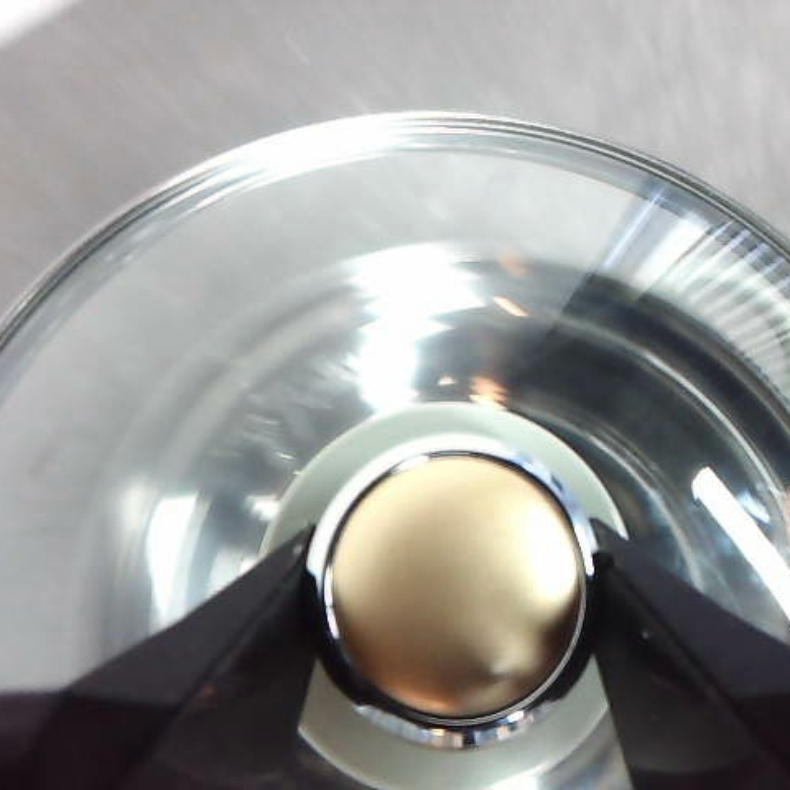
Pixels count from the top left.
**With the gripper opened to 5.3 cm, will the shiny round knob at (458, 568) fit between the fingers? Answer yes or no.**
yes

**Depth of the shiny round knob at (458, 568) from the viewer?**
10.6 cm

